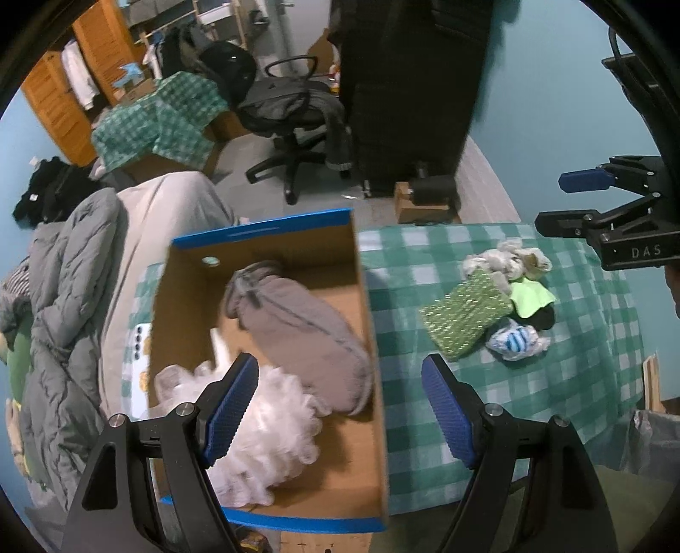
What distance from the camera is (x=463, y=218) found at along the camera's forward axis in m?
1.139

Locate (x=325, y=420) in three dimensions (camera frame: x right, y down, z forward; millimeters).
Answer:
(-15, 157, 276)

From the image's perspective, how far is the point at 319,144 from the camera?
1463 millimetres

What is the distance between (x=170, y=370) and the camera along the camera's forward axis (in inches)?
8.44

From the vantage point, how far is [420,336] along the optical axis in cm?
31.1

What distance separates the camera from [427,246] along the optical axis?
35.9 cm

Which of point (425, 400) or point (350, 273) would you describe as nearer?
point (425, 400)

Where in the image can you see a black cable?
[614,45]

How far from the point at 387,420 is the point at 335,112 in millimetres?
1144

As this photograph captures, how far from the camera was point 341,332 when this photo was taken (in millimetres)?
241

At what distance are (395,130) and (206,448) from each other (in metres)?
1.101

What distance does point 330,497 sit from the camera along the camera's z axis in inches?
8.46

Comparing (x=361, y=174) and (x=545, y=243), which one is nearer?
(x=545, y=243)

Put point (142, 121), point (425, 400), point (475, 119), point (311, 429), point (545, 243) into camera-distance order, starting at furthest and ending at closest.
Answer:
point (142, 121) → point (475, 119) → point (545, 243) → point (425, 400) → point (311, 429)

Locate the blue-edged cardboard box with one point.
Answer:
(366, 323)

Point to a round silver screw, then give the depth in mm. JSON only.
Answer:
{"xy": [186, 409], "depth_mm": 70}

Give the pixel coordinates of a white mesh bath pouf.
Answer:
(272, 443)

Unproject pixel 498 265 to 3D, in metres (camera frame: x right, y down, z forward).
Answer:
(0.209, -0.027, 0.293)

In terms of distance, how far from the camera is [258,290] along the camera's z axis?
0.295m

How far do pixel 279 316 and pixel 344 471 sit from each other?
20.0 centimetres

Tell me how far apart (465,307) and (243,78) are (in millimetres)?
1422
